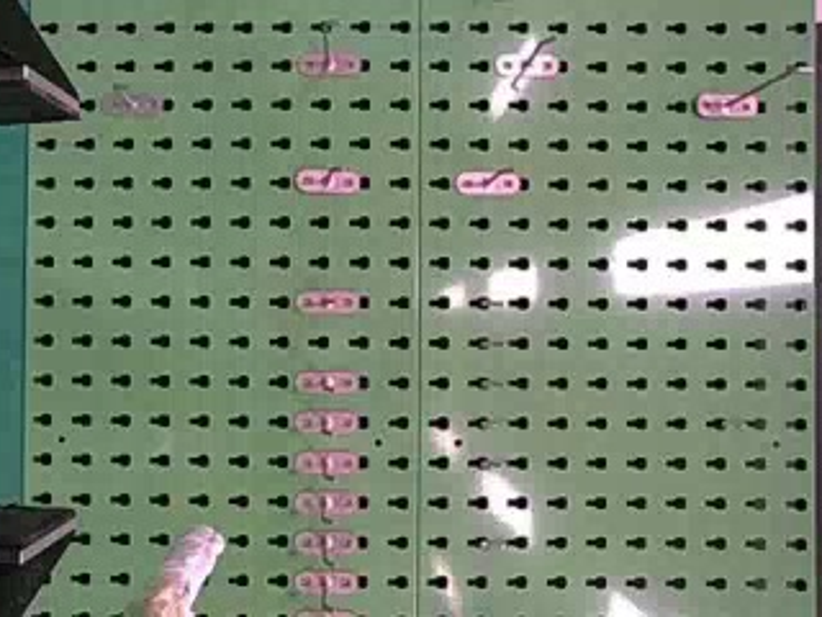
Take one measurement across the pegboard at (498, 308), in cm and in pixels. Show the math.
Actual size ≈ 99.0 cm
Edges: (29, 308), (813, 308)
Apparent size = 813 − 29 = 784 px
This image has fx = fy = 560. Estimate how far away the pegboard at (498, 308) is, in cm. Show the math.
Depth = focal length × actual size ÷ apparent size = 560 × 99.0 ÷ 784 = 70.7 cm
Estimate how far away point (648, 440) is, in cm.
69.1
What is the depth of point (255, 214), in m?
0.699
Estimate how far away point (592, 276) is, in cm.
69.4
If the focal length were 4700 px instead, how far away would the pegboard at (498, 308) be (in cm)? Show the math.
Depth = focal length × actual size ÷ apparent size = 4700 × 99.0 ÷ 784 = 593.5 cm
